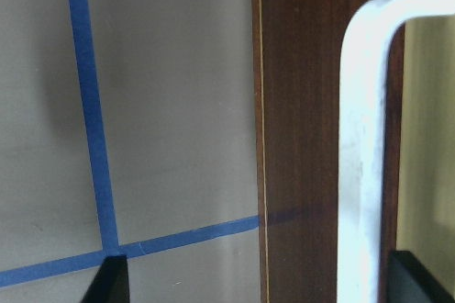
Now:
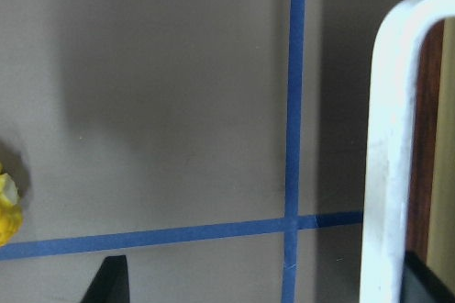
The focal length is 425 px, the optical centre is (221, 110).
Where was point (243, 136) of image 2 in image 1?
[36, 169]
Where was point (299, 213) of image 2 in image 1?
[120, 242]
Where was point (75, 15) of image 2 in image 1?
out of view
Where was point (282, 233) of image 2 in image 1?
hidden
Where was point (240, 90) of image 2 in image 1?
[23, 119]
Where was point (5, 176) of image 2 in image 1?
out of view
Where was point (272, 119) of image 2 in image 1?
[70, 147]
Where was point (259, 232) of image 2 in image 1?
[74, 269]
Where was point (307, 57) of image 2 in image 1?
[102, 74]
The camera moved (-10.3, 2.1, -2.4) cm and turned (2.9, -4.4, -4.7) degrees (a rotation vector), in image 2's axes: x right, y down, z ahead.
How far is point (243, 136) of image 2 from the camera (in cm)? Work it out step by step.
In image 1: (36, 169)
Lens distortion: small
Without the rotation = (36, 169) rotated by (-2.9, 4.4, 4.7) degrees = (67, 175)
Parallax in x = 67 - 243 = -176 px
Pixels from centre = 67 - 221 = -154 px
Depth = (focal length * move right - pixels from centre * move ahead) / parallax = (425 * (-10.3) - (-154) * (-2.4)) / (-176) = (-4377.5 - 369.6) / (-176) = -4747.1 / (-176) = 27.0 cm
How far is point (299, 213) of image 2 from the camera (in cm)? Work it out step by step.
In image 1: (120, 242)
Lens distortion: small
Without the rotation = (120, 242) rotated by (-2.9, 4.4, 4.7) degrees = (141, 256)
Parallax in x = 141 - 299 = -158 px
Pixels from centre = 141 - 221 = -80 px
Depth = (focal length * move right - pixels from centre * move ahead) / parallax = (425 * (-10.3) - (-80) * (-2.4)) / (-158) = (-4377.5 - 192) / (-158) = -4569.5 / (-158) = 28.9 cm
